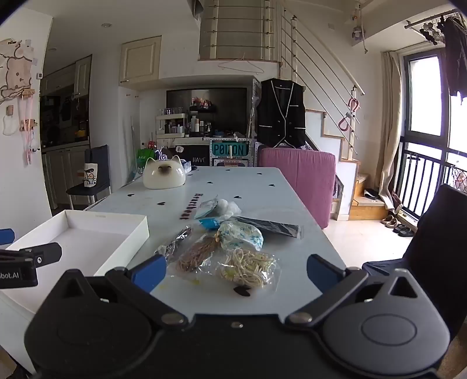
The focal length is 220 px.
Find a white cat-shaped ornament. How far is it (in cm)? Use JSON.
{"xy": [164, 175], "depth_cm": 78.2}
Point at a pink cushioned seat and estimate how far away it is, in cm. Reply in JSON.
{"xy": [297, 178], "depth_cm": 193.0}
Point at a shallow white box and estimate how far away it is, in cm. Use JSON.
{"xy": [87, 230], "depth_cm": 44.8}
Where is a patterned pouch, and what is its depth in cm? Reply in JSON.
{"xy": [240, 233], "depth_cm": 40.5}
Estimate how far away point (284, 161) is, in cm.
190.0
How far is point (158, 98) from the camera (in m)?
2.29
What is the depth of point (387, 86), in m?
2.01
